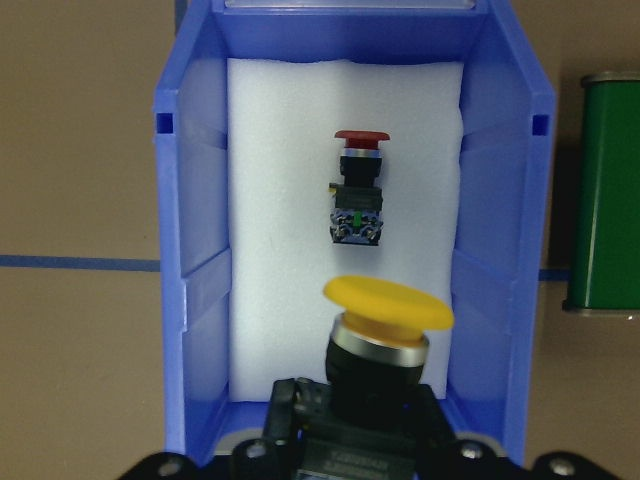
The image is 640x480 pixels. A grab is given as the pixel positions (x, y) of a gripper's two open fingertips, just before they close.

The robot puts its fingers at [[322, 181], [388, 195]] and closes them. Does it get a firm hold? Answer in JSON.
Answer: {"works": true}

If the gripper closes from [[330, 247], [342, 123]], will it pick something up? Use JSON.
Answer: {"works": false, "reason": "blocked"}

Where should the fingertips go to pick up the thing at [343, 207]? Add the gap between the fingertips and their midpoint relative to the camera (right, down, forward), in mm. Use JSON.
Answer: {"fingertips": [[314, 186], [393, 190]], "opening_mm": 57, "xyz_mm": [23, -39, 337]}

